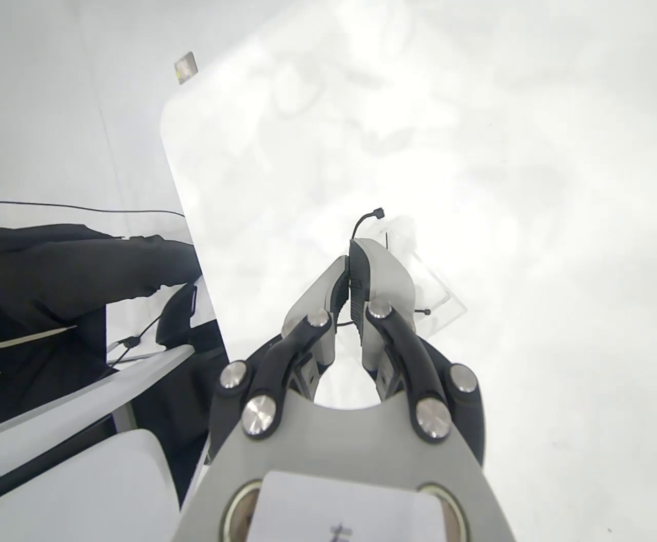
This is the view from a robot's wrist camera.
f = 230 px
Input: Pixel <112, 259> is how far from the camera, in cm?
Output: roughly 54.3cm
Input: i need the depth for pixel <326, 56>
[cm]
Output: roughly 23.1cm
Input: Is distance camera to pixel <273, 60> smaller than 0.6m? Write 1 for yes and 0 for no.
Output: 1
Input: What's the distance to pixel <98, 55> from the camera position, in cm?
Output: roughly 124.2cm
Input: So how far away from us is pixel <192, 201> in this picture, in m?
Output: roughly 0.272m
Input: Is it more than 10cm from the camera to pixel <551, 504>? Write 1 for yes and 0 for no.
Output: 1
